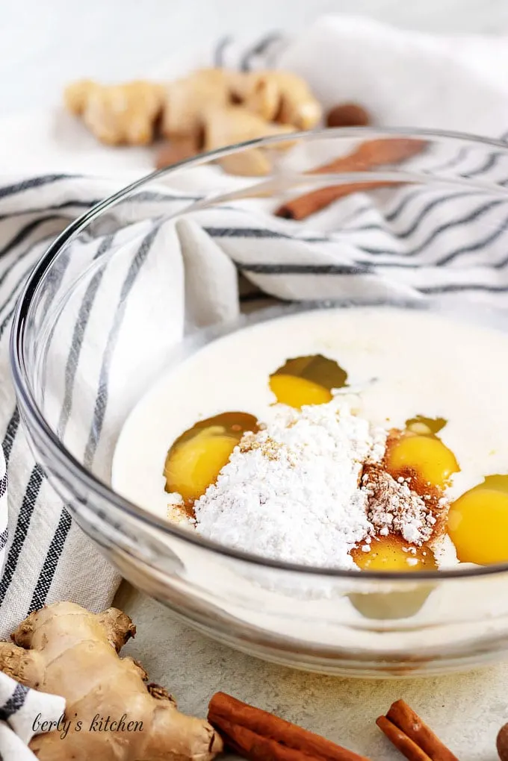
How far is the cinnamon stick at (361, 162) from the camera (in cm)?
106.4
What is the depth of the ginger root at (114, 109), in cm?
119.1
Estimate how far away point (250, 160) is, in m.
1.18
